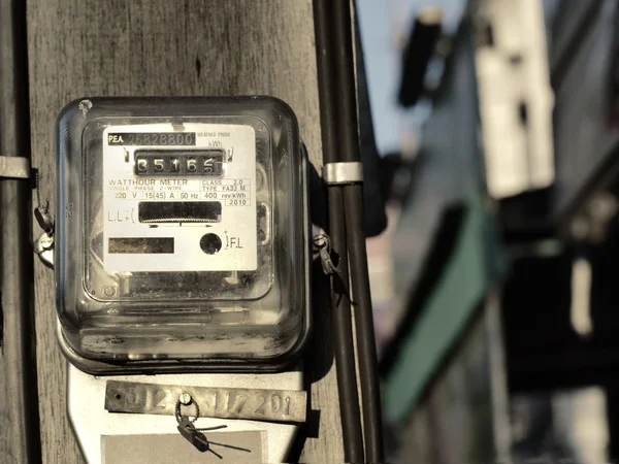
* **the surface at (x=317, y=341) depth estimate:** 71.5 centimetres.
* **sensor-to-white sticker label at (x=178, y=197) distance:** 66.9 centimetres.
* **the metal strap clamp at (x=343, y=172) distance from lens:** 71.6 centimetres.
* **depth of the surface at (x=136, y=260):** 66.1 centimetres.
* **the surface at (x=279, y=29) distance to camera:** 74.3 centimetres.
